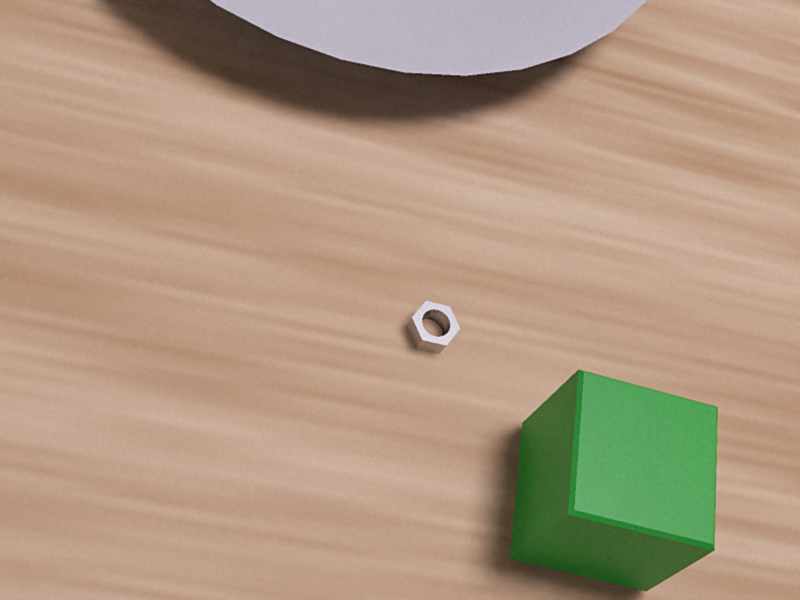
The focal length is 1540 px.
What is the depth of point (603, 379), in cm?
31.1
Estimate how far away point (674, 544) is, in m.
0.30
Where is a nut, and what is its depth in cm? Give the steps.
Position in the image: (441, 319)
Edges: (415, 348), (449, 306)
Size in the image = sqrt((449 - 415)^2 + (348 - 306)^2) = 54 px
Actual size: about 1.2 cm
Distance from the camera = focal length * actual size / size in the image = 1540 * 1.2 / 54 = 34.2 cm
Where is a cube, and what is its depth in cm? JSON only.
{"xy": [616, 482], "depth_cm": 30.2}
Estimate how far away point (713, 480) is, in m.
0.31
